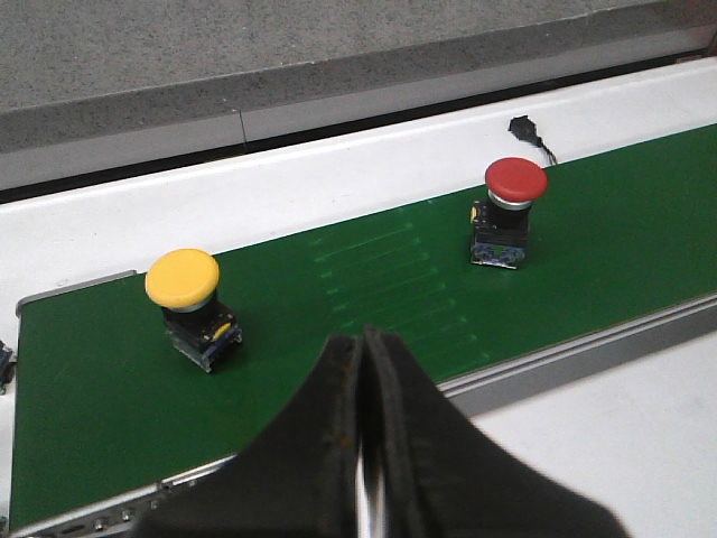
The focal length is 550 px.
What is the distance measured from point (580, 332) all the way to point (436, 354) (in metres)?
0.095

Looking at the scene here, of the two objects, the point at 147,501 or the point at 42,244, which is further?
the point at 42,244

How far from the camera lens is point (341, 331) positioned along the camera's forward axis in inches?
14.07

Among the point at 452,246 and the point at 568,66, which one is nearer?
the point at 452,246

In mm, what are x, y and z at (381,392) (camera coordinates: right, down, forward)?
(4, 25, 92)

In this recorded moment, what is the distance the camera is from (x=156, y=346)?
1.148ft

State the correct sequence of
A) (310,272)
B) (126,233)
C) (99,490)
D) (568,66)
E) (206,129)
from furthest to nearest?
(568,66)
(206,129)
(126,233)
(310,272)
(99,490)

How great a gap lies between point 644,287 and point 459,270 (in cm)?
12.4

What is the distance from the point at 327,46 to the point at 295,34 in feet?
0.133

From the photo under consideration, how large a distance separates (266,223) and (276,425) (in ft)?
1.441

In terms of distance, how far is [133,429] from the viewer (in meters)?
0.316

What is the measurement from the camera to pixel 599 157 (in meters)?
0.462

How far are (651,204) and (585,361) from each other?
0.452 feet

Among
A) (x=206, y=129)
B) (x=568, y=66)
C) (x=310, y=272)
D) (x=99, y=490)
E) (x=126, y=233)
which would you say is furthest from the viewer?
(x=568, y=66)

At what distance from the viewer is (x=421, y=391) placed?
91mm

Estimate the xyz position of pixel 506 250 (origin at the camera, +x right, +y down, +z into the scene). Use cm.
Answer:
(10.0, 0.4, 37.5)

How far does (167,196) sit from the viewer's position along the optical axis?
1.749 feet

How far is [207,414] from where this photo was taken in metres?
0.321

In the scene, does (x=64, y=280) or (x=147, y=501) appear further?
(x=64, y=280)

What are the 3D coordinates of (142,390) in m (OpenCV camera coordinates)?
(-0.130, 0.088, 0.331)

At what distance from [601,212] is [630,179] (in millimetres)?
49

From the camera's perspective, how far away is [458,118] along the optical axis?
612mm

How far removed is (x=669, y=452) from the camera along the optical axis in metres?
0.374
